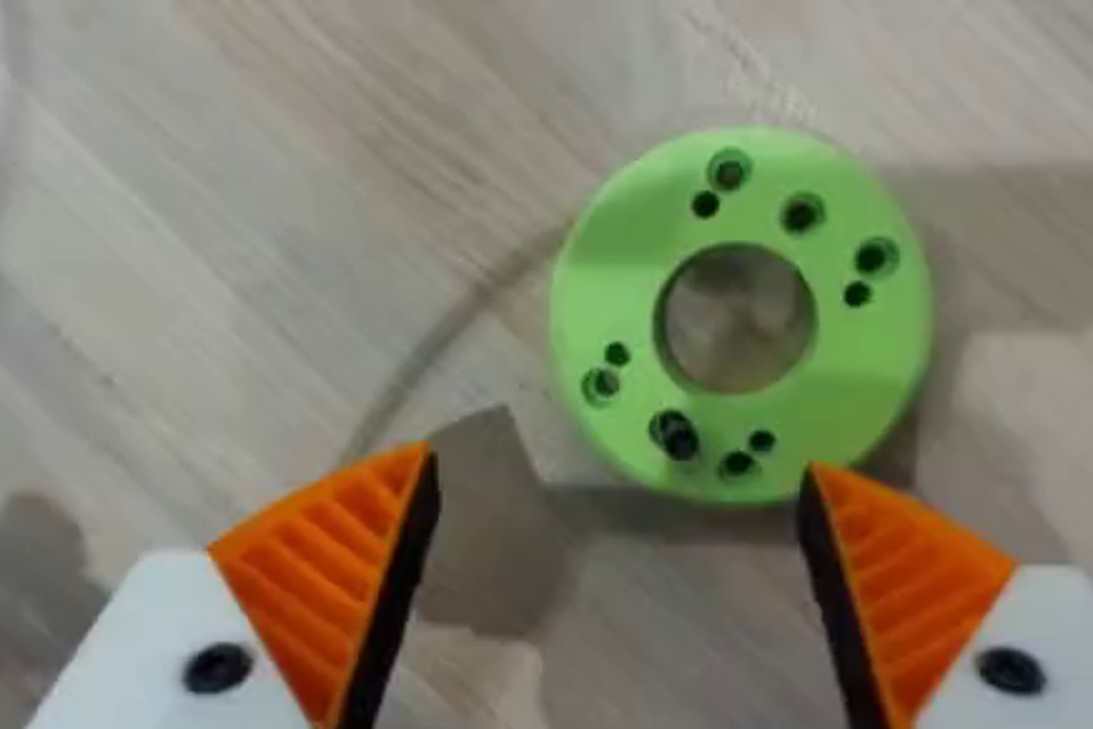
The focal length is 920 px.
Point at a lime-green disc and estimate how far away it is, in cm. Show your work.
Pixel: (733, 186)
Edges: (552, 315), (931, 315)
Apparent size = 931 - 552 = 379 px
Actual size ≈ 8.5 cm
Depth = focal length * actual size / apparent size = 920 * 8.5 / 379 = 20.6 cm
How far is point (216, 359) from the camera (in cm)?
25.2
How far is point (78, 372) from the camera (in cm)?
25.9
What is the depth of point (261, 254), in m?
0.244
